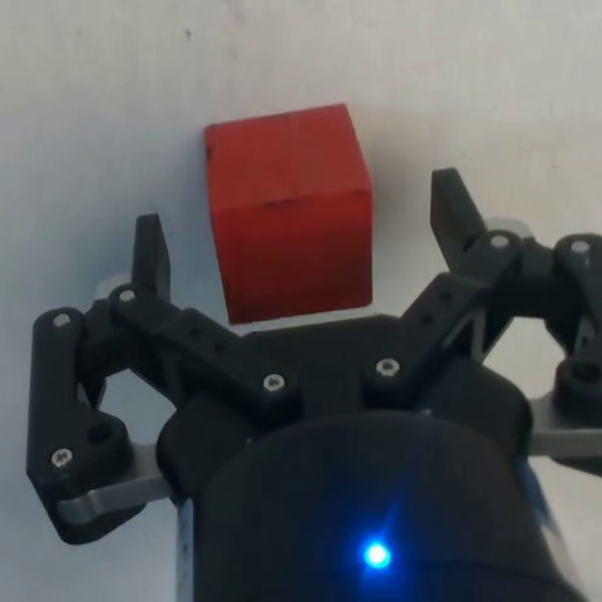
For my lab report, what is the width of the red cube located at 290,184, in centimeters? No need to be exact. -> roughly 5cm
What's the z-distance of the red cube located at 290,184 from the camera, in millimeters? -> roughly 230mm
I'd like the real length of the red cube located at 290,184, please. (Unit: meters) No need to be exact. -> roughly 0.07m
